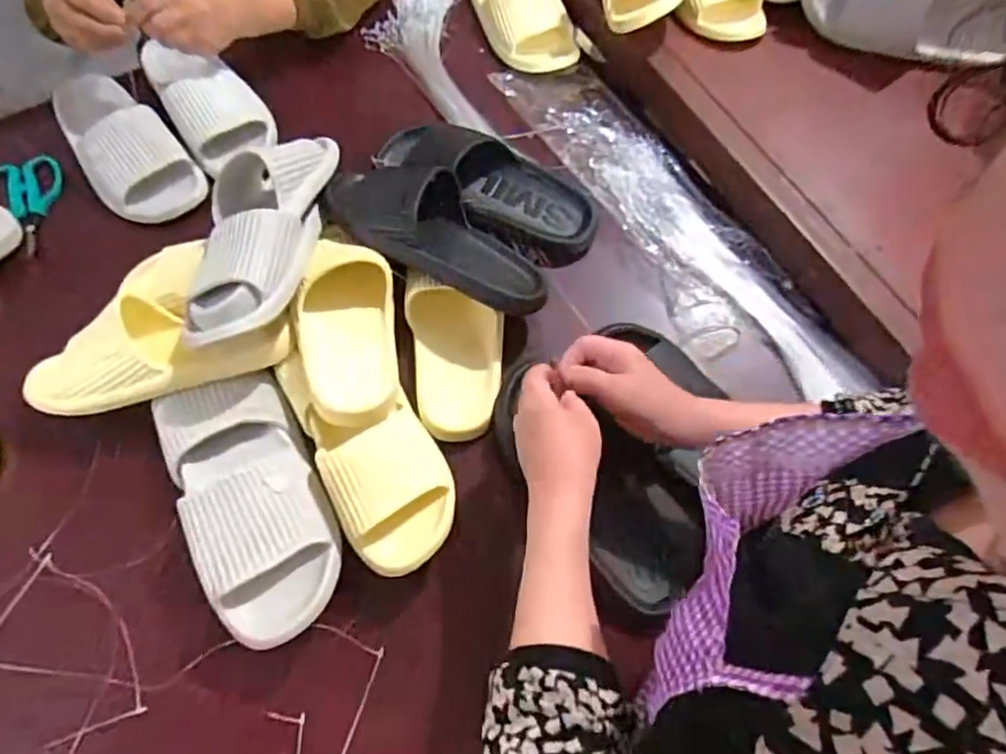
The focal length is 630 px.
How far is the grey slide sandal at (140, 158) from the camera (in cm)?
75.6
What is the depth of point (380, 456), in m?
0.568
